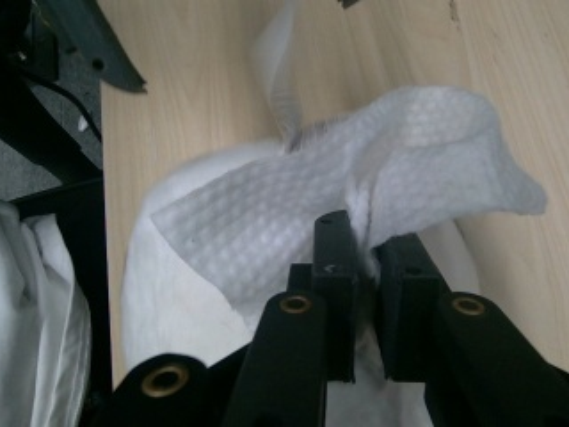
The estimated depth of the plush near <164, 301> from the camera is 23 centimeters.
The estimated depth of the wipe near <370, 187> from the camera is 10 centimeters.
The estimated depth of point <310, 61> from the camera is 27 centimeters.
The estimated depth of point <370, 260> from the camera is 9 centimeters.
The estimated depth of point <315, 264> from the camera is 8 centimeters.
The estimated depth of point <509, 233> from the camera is 22 centimeters.
